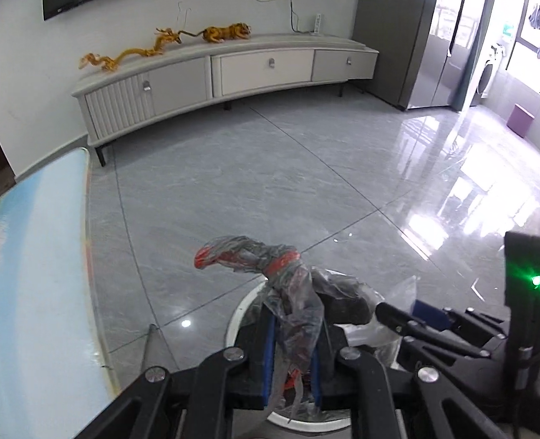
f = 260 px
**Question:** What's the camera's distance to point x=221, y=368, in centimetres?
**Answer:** 7cm.

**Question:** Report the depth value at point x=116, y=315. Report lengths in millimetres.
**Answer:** 576mm.

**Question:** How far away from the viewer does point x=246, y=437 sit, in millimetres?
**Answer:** 402mm.

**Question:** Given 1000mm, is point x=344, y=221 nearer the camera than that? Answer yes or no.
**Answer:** Yes.

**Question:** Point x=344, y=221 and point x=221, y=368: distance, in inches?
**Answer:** 31in.

